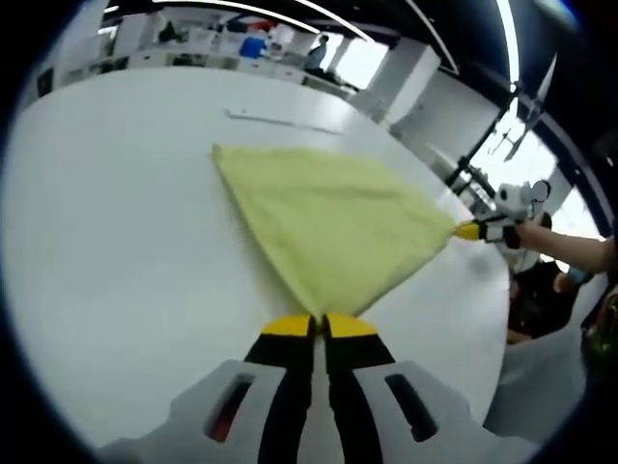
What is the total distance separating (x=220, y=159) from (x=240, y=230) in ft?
0.32

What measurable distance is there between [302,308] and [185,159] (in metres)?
0.18

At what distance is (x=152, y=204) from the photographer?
12.6cm

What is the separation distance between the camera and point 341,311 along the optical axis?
13.1 cm

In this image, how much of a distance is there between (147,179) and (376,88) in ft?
15.57

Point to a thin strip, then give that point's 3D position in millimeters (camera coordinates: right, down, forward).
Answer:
(281, 121), at (-68, -200, 350)

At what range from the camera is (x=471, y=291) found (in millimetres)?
249

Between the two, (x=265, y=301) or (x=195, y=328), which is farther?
(x=265, y=301)

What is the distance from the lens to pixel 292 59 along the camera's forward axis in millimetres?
2969

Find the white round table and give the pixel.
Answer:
(116, 241)

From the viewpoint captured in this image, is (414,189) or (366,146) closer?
(414,189)

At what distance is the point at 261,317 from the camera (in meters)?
0.12

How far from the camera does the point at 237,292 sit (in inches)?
4.70

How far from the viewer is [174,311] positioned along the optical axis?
9.1cm

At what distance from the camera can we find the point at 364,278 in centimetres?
16.2

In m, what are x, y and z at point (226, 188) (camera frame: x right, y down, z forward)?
(-0.085, -0.036, 0.176)

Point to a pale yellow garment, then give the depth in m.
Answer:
(327, 222), 0.187 m

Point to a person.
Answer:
[541,290]

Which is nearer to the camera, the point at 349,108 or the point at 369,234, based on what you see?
the point at 369,234

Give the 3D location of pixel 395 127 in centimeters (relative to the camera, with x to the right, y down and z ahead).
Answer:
(151.7, -193.1, 343.7)

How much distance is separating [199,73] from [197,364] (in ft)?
2.51
